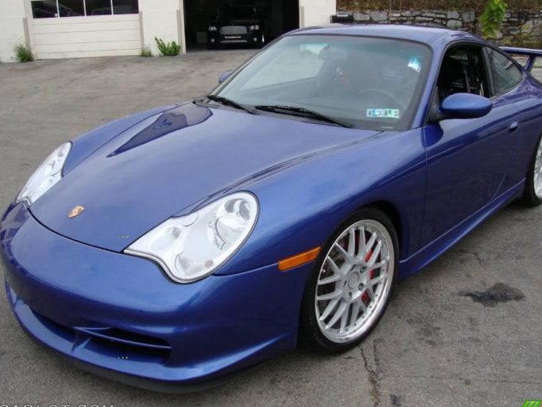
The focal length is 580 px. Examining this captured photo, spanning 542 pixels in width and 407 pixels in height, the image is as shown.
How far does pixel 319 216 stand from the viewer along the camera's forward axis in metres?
2.30

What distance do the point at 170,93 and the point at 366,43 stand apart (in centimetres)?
717

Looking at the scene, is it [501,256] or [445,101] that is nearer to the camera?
[445,101]

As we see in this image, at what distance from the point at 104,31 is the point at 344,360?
1629 centimetres

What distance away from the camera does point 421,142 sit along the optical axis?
2.89m

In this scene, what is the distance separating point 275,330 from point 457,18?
17.0 metres

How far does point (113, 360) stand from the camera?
7.01 feet

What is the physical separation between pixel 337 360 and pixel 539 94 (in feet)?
9.36

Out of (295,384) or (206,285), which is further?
(295,384)

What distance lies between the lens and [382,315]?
2804 millimetres

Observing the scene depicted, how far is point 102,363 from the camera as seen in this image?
214 cm

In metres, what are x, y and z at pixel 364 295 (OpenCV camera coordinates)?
(0.44, 0.44, 2.73)

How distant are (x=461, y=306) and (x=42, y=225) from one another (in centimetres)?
214

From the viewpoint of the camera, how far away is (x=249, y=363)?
221 centimetres

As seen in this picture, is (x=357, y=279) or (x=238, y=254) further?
(x=357, y=279)

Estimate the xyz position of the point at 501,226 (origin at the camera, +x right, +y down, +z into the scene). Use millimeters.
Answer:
(1694, 166, 4208)

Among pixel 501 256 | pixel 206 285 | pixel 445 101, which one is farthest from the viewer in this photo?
pixel 501 256

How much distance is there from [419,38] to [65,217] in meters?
2.23

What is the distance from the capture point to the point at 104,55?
17018 millimetres

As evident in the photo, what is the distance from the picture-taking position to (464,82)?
3662 mm

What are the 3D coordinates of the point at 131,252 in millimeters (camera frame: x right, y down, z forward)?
(-523, 184, 2171)

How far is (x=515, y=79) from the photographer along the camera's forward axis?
4.19 m

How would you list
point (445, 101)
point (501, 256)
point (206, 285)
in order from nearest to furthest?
point (206, 285) → point (445, 101) → point (501, 256)
